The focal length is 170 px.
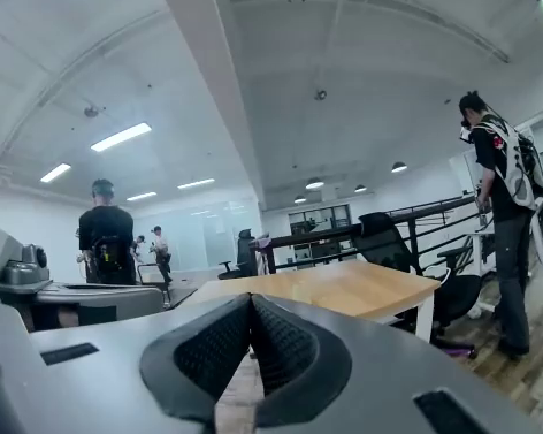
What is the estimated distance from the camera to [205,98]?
2657 millimetres

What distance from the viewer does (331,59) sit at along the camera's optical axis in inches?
82.99

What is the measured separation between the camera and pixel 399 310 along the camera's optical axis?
1.777 ft

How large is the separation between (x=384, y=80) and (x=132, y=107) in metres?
4.780

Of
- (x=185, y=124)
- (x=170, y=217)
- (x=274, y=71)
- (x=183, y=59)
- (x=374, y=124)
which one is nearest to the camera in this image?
(x=183, y=59)

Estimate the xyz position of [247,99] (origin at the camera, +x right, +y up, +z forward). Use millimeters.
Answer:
(-393, 2134, 2752)

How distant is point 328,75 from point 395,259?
9.882 ft

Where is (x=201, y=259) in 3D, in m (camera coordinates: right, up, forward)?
(-2.374, -1.487, 5.587)

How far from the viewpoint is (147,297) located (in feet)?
0.381

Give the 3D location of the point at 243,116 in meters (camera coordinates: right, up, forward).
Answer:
(-0.260, 0.974, 1.519)

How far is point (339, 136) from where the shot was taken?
170.92 inches

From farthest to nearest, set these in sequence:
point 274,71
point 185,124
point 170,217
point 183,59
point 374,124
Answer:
point 170,217 → point 374,124 → point 185,124 → point 274,71 → point 183,59

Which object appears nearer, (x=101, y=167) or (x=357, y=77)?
(x=357, y=77)

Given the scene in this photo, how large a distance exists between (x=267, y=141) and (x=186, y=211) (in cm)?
367.6

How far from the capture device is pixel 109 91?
172.8 centimetres

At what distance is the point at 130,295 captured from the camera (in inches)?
4.09

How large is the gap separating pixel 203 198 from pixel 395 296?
5.962 metres

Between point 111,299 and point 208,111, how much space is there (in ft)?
12.441

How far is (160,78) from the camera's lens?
1.959m

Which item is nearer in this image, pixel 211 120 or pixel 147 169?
pixel 211 120

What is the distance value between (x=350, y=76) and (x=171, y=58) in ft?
9.690

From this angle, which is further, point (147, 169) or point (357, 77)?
point (147, 169)

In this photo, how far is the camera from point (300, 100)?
2.993m
